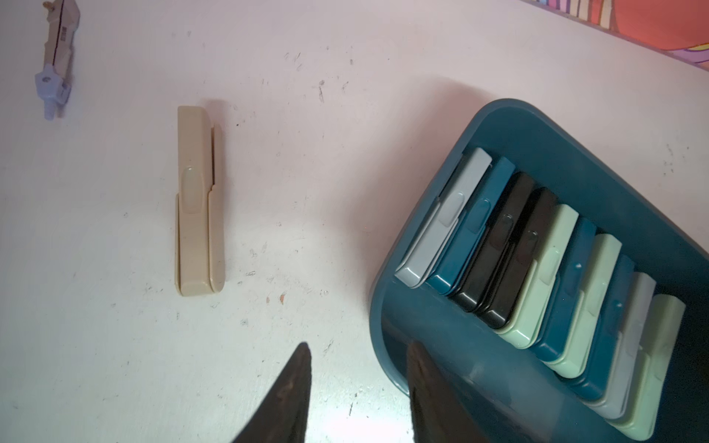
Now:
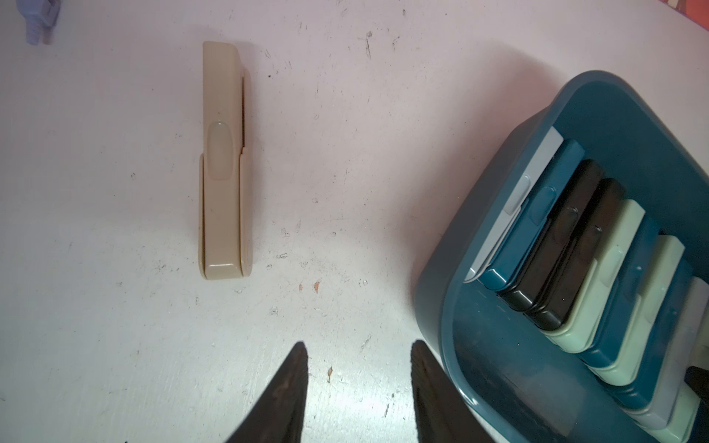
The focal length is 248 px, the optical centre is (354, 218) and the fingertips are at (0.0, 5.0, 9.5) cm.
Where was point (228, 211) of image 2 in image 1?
[198, 238]
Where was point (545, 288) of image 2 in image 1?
[488, 289]
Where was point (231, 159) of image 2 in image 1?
[201, 196]
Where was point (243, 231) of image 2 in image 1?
[213, 254]
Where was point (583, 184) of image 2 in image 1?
[516, 194]
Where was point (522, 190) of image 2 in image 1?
[457, 204]
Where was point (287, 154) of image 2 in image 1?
[254, 187]
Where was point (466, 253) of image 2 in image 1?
[402, 261]
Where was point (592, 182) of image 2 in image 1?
[524, 191]
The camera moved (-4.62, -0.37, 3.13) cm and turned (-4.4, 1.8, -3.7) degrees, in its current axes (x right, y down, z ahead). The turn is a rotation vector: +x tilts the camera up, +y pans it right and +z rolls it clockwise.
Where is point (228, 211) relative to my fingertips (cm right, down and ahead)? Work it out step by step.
Match in image 1: (198, 238)
Lens distortion: small
Without the rotation = (198, 238) rotated by (4.4, -1.8, 3.7) degrees = (187, 209)
Disparity in x = 187 - 228 = -41 px
Pixels from centre = 187 - 354 = -167 px
Depth = (focal length × move right - pixels from centre × move ahead) / disparity = (248 × (-4.62) - (-167) × 3.13) / (-41) = (-1145.76 - (-522.71)) / (-41) = -623.05 / (-41) = 15.2 cm
Right of the camera = (x - centre x) × depth / focal length = (228 - 354) × 15.2 / 248 = -7.7 cm
Down from the camera = (y - centre y) × depth / focal length = (211 - 218) × 15.2 / 248 = -0.4 cm
Offset = (right, down, depth) - fingertips = (-7.7, -0.4, 15.2) - (0.0, 5.0, 9.5) = (-7.7, -5.4, 5.7) cm
Between the fingers? no
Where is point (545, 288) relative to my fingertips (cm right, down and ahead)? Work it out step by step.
Match in image 1: (488, 289)
Lens distortion: small
Without the rotation = (488, 289) rotated by (4.4, -1.8, 3.7) degrees = (472, 276)
Disparity in x = 472 - 545 = -73 px
Pixels from centre = 472 - 354 = 118 px
Depth = (focal length × move right - pixels from centre × move ahead) / disparity = (248 × (-4.62) - 118 × 3.13) / (-73) = (-1145.76 - 369.34) / (-73) = -1515.1 / (-73) = 20.8 cm
Right of the camera ≈ 16.1 cm
Down from the camera ≈ 5.5 cm
Offset = (right, down, depth) - fingertips = (16.1, 5.5, 20.8) - (0.0, 5.0, 9.5) = (16.1, 0.5, 11.3) cm
Between the fingers? no
